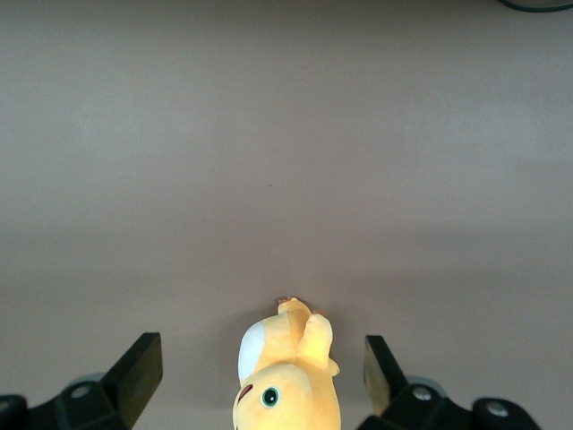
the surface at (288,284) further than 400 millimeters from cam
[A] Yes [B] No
A
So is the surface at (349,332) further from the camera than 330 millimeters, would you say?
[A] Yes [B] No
A
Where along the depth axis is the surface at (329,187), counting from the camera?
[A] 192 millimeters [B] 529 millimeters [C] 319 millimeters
B
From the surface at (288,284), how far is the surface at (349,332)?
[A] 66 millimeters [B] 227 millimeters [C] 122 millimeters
C
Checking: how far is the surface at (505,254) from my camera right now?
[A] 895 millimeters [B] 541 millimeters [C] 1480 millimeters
B
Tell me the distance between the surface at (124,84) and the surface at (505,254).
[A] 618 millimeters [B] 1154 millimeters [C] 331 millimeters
A
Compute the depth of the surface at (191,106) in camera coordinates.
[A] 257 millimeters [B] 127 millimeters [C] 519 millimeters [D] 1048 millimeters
C
